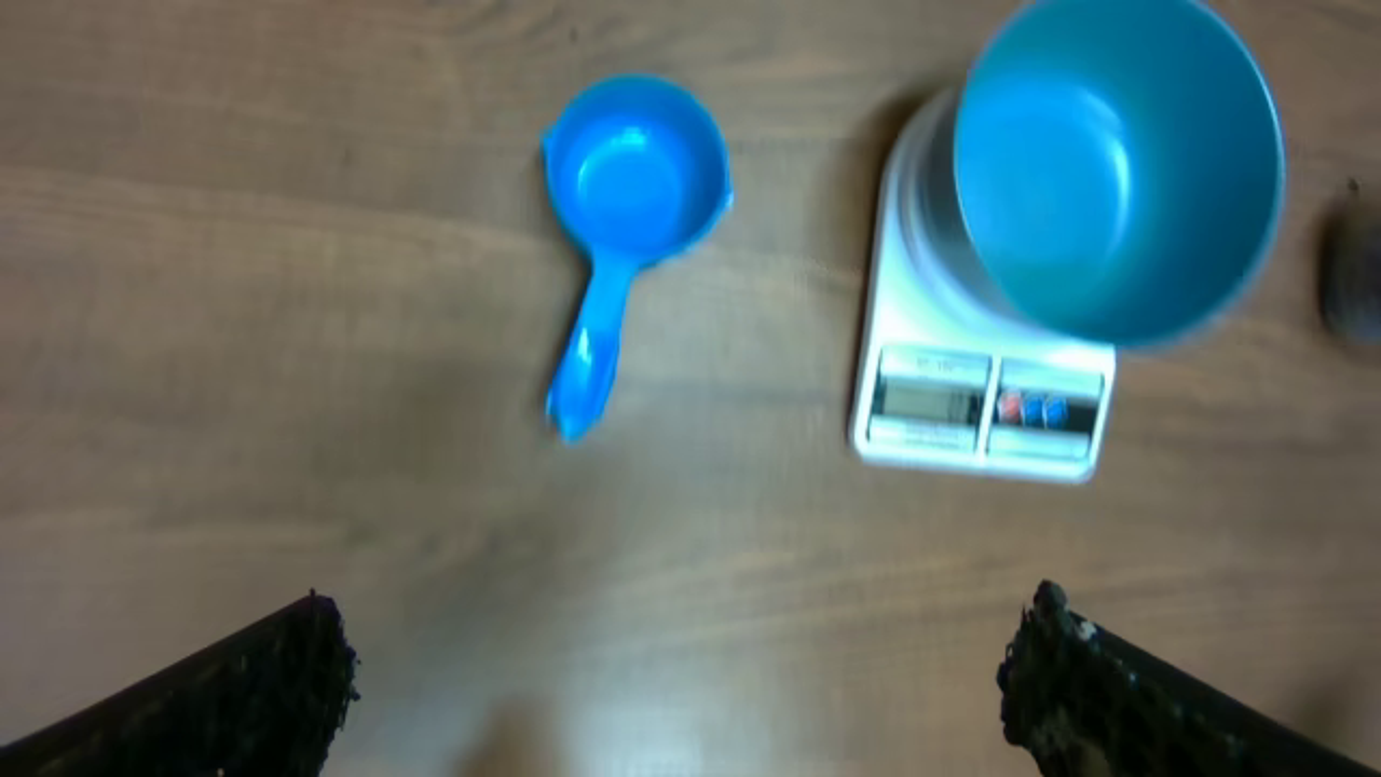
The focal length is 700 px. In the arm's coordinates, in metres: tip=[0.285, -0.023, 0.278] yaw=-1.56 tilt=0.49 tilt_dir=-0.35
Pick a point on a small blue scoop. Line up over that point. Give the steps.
Small blue scoop: pixel (635, 152)
Where the gripper would land: (591, 452)
Error right in the picture: about 0.020 m
Error up in the picture: about 0.159 m
Picture right, in the arm's axes = (cos(yaw), sin(yaw)) = (cos(-1.56), sin(-1.56)) = (0.011, -1.000)
Picture up, in the arm's axes = (-sin(yaw), cos(yaw)) = (1.000, 0.011)
Move = error right * picture right + error up * picture up = 0.020 * (0.011, -1.000) + 0.159 * (1.000, 0.011) = (0.159, -0.018) m
Target = tip + move = (0.285, -0.023) + (0.159, -0.018) = (0.444, -0.041) m
Distance to move = sqrt(0.159^2 + (-0.018)^2) = 0.160 m
Lined up already (within 0.02 m)? 0.160 >= 0.02, so no
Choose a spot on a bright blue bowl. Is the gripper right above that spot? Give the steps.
Bright blue bowl: pixel (1118, 143)
Where the gripper would land: (591, 452)
Error right in the picture: about 0.283 m
Error up in the picture: about 0.173 m
Picture right, in the arm's axes = (cos(yaw), sin(yaw)) = (cos(-1.56), sin(-1.56)) = (0.011, -1.000)
Picture up, in the arm's axes = (-sin(yaw), cos(yaw)) = (1.000, 0.011)
Move = error right * picture right + error up * picture up = 0.283 * (0.011, -1.000) + 0.173 * (1.000, 0.011) = (0.176, -0.281) m
Target = tip + move = (0.285, -0.023) + (0.176, -0.281) = (0.461, -0.304) m
Distance to move = sqrt(0.176^2 + (-0.281)^2) = 0.332 m
Lined up (within 0.02 m)? 0.332 >= 0.02, so no
